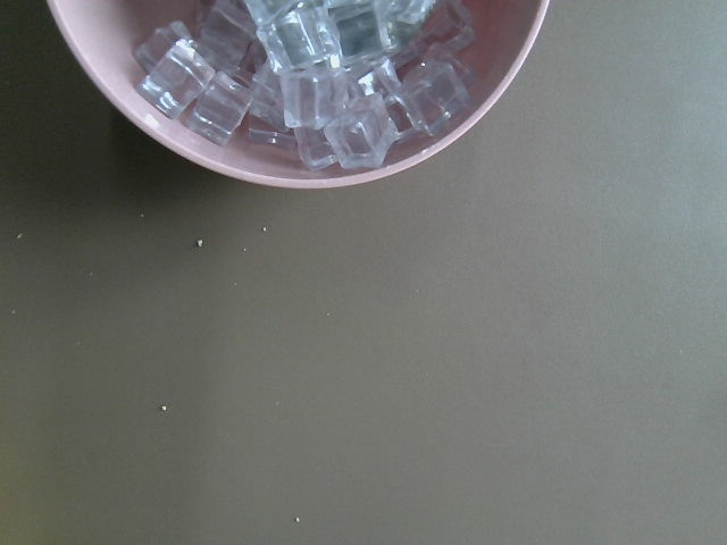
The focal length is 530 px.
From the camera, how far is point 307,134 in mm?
238

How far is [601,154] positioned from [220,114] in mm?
221

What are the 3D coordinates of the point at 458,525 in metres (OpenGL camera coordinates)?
(0.059, -0.162, -0.333)

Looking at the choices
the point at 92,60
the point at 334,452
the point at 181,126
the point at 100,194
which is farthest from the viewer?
the point at 334,452

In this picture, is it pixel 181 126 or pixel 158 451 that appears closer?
pixel 181 126

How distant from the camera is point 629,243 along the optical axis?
322mm

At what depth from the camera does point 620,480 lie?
339mm

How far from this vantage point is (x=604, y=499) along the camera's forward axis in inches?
13.35

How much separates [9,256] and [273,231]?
5.80 inches

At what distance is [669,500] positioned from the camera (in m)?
0.343

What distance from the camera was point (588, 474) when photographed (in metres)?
0.336

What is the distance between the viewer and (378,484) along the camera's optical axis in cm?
32.6

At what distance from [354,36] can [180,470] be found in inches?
10.27

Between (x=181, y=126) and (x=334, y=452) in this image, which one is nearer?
(x=181, y=126)

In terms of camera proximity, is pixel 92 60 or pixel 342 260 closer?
pixel 92 60

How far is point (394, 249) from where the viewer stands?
12.25 inches

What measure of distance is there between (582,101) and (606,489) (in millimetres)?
245

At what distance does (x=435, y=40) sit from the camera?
0.257m

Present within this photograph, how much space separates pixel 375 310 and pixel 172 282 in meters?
0.119

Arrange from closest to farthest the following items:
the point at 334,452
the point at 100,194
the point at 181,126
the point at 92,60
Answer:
1. the point at 92,60
2. the point at 181,126
3. the point at 100,194
4. the point at 334,452

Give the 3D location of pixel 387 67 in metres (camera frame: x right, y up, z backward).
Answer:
(0.010, 0.089, -0.230)

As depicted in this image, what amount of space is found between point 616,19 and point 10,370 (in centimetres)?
40.7

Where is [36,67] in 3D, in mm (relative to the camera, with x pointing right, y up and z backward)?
(-179, 111, -285)
